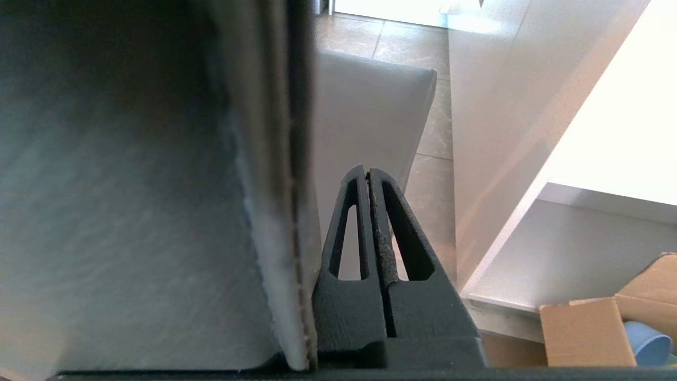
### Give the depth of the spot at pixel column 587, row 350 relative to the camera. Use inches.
21.1 inches

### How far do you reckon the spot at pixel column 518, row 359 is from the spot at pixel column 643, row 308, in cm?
22.8 centimetres

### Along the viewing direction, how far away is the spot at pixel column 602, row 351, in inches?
20.5 inches

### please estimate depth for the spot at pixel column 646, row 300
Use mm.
527 millimetres

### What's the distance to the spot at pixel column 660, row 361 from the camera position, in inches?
20.0 inches

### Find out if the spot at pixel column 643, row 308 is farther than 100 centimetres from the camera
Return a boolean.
False

